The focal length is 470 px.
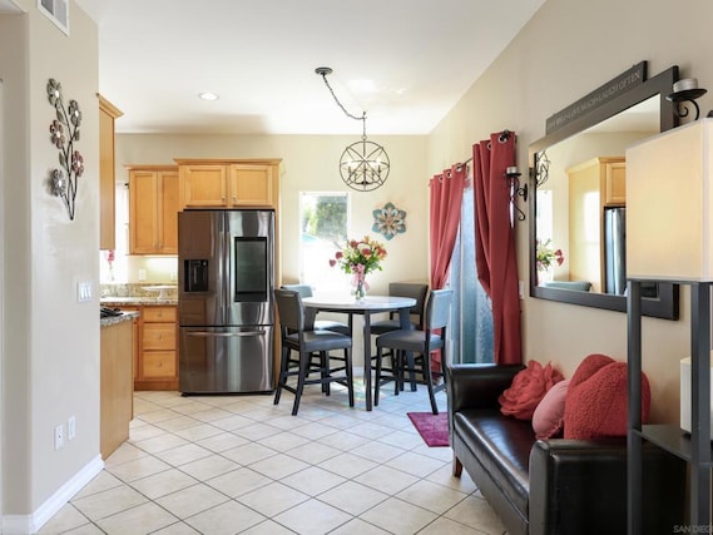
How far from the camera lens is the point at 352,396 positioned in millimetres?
4337

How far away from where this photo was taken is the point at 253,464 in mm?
3087

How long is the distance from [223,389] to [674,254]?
4.26 m

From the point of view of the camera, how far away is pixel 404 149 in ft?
19.0

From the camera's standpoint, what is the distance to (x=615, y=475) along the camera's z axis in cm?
166

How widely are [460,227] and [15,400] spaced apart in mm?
3756

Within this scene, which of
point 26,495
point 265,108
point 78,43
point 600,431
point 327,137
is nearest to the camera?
point 600,431

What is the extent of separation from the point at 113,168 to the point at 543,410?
3.17 metres

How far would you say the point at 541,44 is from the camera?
2.88 meters

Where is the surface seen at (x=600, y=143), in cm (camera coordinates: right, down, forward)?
(114, -58, 227)

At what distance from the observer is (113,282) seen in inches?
213

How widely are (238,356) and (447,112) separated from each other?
10.7ft

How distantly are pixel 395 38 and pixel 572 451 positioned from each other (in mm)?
2775

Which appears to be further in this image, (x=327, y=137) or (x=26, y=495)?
(x=327, y=137)

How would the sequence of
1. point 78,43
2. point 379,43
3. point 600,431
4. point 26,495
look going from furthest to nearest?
1. point 379,43
2. point 78,43
3. point 26,495
4. point 600,431

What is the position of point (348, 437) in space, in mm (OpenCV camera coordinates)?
(-59, 1284, 3574)

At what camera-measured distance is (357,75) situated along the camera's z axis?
391 cm

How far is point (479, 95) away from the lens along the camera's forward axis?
3.98 m

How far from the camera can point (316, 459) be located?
10.4 ft

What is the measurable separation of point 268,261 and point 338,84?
1.81 meters

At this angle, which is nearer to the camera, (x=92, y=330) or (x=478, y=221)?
(x=92, y=330)

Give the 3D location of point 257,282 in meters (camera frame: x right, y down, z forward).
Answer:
(-1.00, 0.15, 4.76)

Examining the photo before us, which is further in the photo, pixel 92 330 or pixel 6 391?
pixel 92 330
